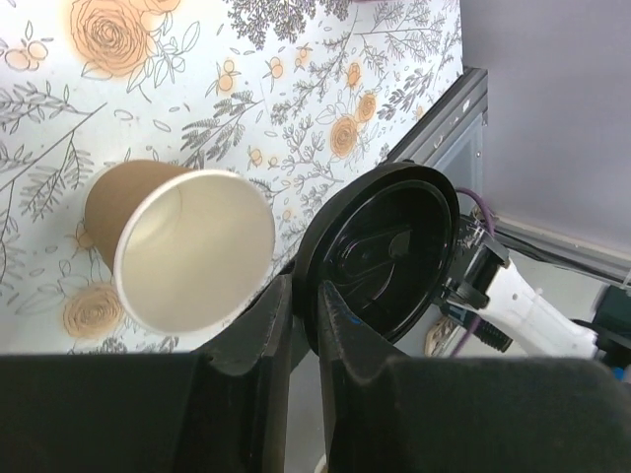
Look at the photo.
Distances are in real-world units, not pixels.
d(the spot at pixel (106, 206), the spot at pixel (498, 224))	686 millimeters.
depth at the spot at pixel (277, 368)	85 millimeters.
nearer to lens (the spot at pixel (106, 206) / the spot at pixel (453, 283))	The spot at pixel (106, 206).
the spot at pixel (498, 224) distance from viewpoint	708 millimeters.
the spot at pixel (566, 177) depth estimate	569 millimeters.
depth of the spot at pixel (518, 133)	571 millimeters.
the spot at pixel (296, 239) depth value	379 millimeters.
